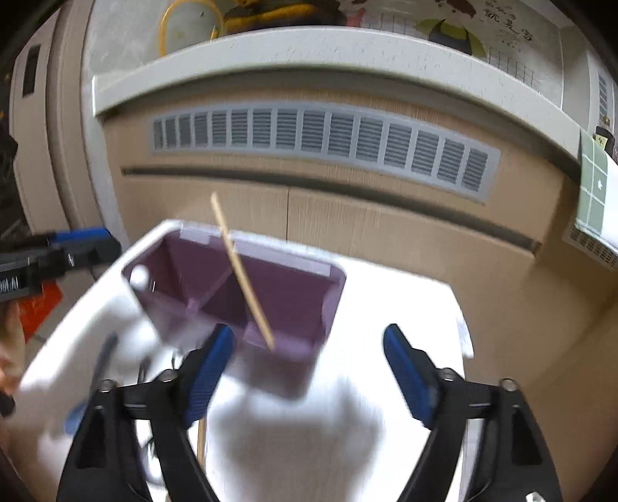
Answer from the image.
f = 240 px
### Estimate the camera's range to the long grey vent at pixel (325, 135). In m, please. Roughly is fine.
Roughly 0.28 m from the viewpoint.

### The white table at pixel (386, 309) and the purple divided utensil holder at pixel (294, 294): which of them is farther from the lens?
The white table, I'd say.

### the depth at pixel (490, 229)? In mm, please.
Depth: 282 mm.

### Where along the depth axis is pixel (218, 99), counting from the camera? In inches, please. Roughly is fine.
Pixel (218, 99) sits about 11 in away.

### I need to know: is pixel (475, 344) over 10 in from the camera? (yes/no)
yes

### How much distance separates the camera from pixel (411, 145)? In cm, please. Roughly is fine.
It's about 26 cm away.

